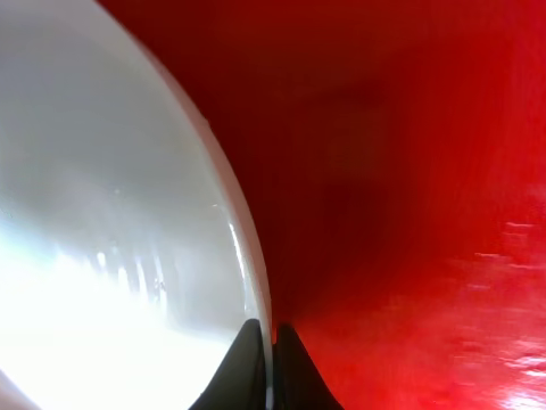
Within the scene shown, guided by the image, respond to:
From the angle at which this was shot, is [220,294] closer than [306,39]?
No

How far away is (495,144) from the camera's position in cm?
7.8

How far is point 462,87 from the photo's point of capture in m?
0.078

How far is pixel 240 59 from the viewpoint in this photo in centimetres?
9.3

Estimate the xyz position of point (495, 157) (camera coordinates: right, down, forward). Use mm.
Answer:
(48, -10, 79)

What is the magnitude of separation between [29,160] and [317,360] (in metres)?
0.112

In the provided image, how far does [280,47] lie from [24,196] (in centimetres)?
10.0

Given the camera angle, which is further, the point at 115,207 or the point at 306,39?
the point at 115,207

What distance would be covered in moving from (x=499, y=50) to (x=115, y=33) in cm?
9.4

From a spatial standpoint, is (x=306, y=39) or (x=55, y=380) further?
(x=55, y=380)

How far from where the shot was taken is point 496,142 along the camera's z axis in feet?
0.257

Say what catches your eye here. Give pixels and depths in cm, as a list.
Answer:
- red tray [454,171]: 8.3 cm
- plate [79,228]: 12.0 cm

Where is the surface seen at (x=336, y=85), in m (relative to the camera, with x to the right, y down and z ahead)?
(0.015, -0.028, 0.087)

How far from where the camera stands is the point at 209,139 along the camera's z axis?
0.331ft

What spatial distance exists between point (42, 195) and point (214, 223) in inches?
2.49

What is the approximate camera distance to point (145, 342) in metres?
0.123

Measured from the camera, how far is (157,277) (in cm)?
11.5

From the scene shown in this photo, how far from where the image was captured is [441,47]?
77mm
